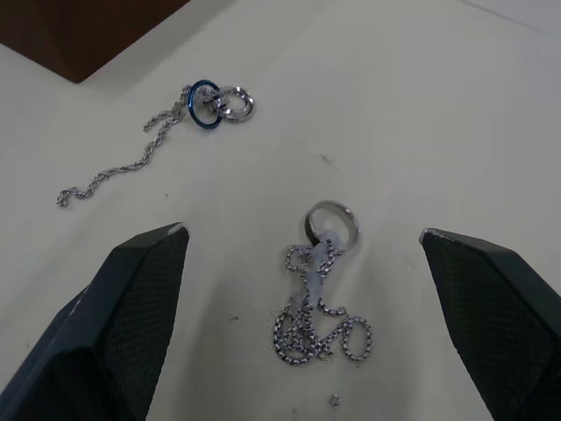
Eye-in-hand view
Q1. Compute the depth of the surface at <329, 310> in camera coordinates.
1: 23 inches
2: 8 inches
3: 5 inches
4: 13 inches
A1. 3

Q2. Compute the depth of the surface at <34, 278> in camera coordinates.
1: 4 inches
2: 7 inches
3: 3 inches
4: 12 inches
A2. 1

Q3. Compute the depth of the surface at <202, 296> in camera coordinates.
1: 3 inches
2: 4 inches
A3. 2

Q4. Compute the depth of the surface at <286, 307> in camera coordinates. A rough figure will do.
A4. 5 inches.

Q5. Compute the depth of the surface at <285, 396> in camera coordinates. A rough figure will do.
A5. 4 inches.

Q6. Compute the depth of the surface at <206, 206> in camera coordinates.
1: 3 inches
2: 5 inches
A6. 2

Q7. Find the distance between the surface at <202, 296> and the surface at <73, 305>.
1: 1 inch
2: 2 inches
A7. 2

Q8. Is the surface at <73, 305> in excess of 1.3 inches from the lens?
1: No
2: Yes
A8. 2

